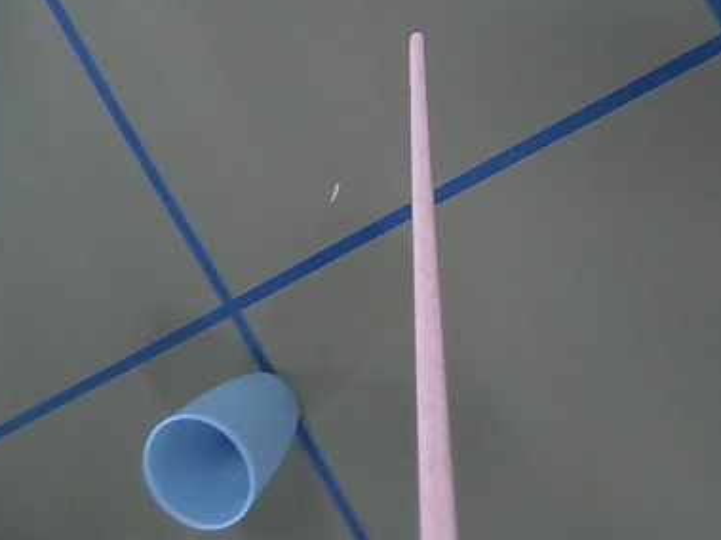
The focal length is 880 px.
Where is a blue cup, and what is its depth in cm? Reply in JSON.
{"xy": [214, 453], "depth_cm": 63.6}
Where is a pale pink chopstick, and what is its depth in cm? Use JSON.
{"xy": [438, 520], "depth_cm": 16.2}
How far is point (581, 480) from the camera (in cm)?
59.5
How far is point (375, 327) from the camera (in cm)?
62.5
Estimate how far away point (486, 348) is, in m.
0.601
